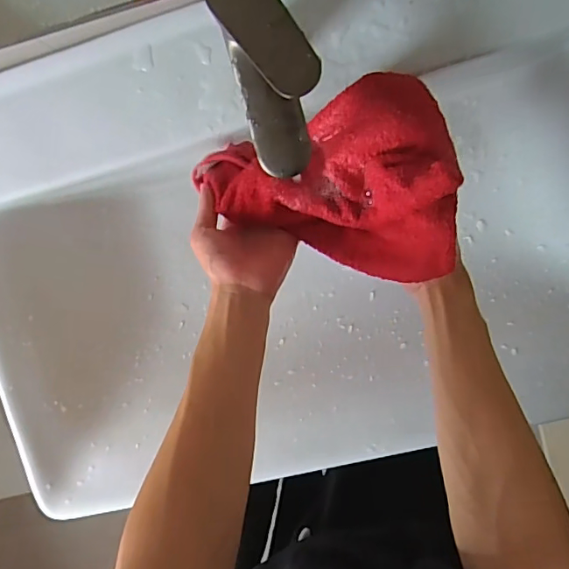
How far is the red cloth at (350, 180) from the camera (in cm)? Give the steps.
Edges: (192, 177), (463, 177)
Real size ≈ 24.9 cm
Size in the image = 463 - 192 = 271 px
Focal length ≈ 510 px
Distance from the camera = focal length × real size / size in the image = 510 × 24.9 / 271 = 46.9 cm
